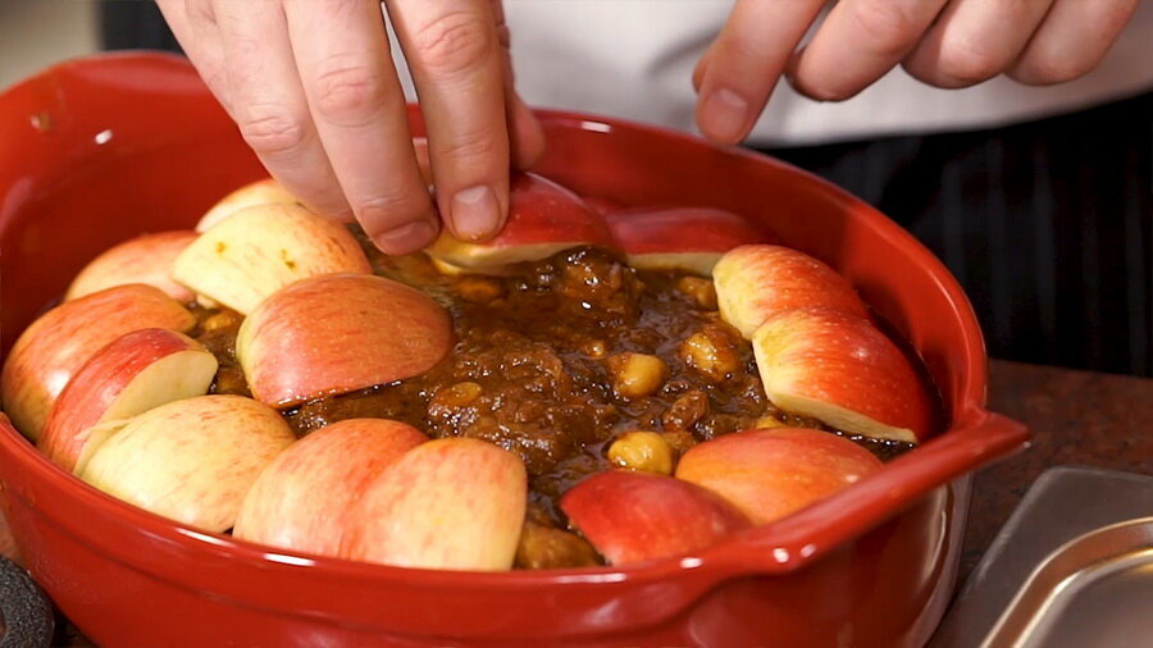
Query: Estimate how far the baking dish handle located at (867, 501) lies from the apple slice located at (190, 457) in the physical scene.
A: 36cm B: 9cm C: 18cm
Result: C
